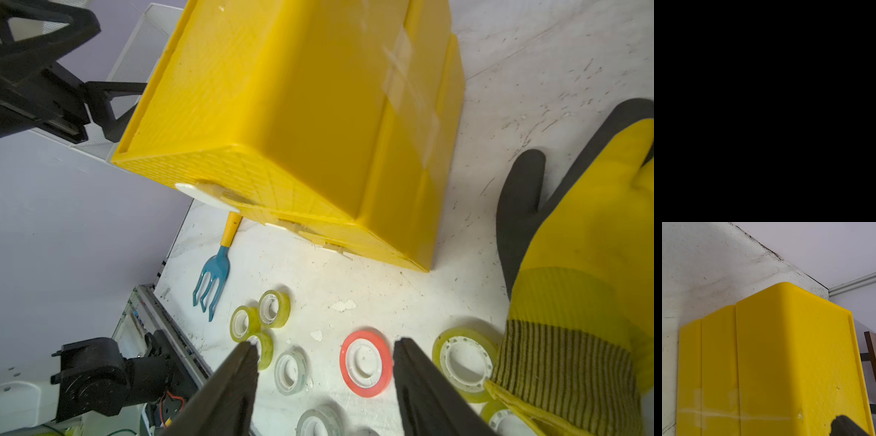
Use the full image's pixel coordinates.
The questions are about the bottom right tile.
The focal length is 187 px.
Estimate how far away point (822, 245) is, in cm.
58.3
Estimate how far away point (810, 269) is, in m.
0.72
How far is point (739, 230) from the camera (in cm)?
50.5
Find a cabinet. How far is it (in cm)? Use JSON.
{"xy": [769, 372], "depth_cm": 18.0}
